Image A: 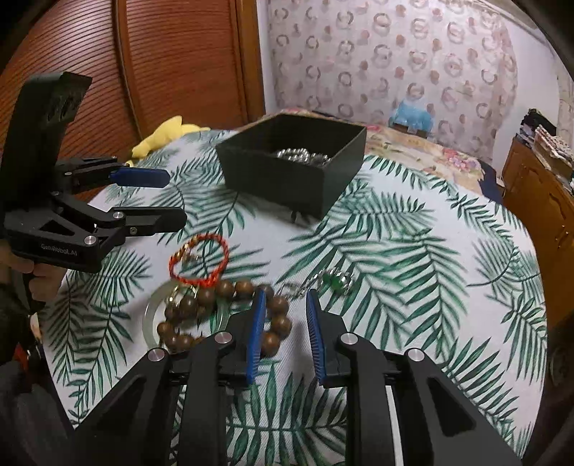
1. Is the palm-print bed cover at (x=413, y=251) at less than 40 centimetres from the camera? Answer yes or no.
yes
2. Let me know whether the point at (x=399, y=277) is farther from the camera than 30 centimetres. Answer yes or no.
no
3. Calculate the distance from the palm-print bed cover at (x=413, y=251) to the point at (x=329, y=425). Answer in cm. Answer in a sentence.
From the palm-print bed cover at (x=413, y=251) to the point at (x=329, y=425) it is 15.1 centimetres.
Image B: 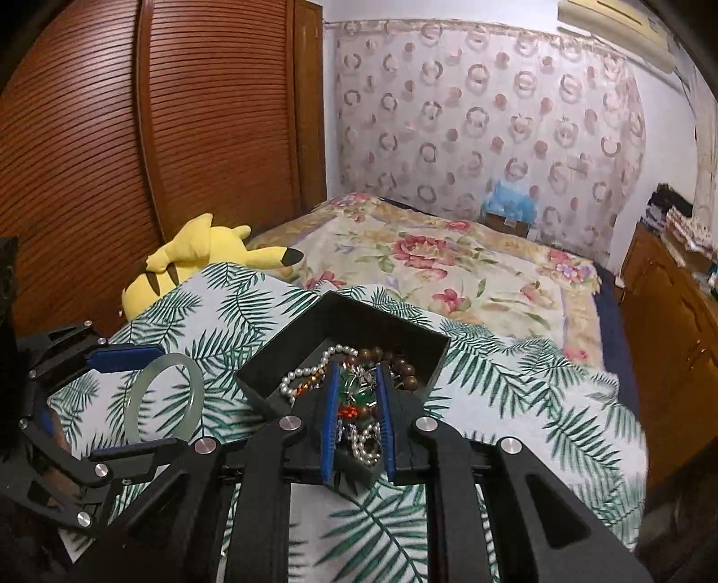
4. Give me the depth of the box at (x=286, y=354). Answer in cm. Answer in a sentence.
In this image, the depth of the box at (x=286, y=354) is roughly 24.4 centimetres.
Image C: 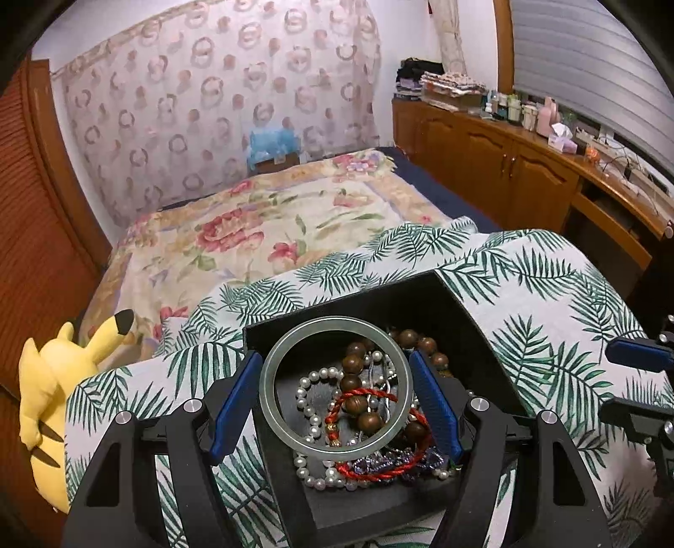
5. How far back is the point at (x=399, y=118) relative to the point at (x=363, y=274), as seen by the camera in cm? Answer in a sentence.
Along the viewing axis, the point at (x=399, y=118) lies beyond the point at (x=363, y=274) by 111.3 centimetres.
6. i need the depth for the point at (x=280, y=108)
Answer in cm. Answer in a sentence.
In camera coordinates, the point at (x=280, y=108) has a depth of 146.8 centimetres.
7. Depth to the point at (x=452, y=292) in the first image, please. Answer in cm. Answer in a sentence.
The estimated depth of the point at (x=452, y=292) in the first image from the camera is 13.8 centimetres.
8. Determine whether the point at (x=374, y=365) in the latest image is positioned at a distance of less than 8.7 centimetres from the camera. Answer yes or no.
no
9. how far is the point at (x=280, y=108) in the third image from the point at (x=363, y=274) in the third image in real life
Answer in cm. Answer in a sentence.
The real-world distance between the point at (x=363, y=274) in the third image and the point at (x=280, y=108) in the third image is approximately 157.5 centimetres.
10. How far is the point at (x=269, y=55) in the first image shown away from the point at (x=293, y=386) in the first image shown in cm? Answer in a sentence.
The straight-line distance between the point at (x=269, y=55) in the first image shown and the point at (x=293, y=386) in the first image shown is 252.2 centimetres.
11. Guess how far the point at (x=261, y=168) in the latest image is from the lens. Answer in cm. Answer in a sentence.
The estimated depth of the point at (x=261, y=168) in the latest image from the camera is 152.6 centimetres.
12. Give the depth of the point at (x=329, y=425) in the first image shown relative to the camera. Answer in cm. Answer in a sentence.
The z-distance from the camera to the point at (x=329, y=425) in the first image shown is 9.2 centimetres.
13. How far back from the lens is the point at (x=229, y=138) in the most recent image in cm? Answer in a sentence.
The z-distance from the camera to the point at (x=229, y=138) in the most recent image is 147.5 centimetres.
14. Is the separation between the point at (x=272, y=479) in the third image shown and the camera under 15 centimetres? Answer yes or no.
yes
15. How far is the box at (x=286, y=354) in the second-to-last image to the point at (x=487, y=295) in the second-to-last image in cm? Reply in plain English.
Straight-line distance, the box at (x=286, y=354) in the second-to-last image to the point at (x=487, y=295) in the second-to-last image: 75.4 centimetres.
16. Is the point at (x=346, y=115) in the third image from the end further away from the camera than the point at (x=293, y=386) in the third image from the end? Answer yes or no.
yes
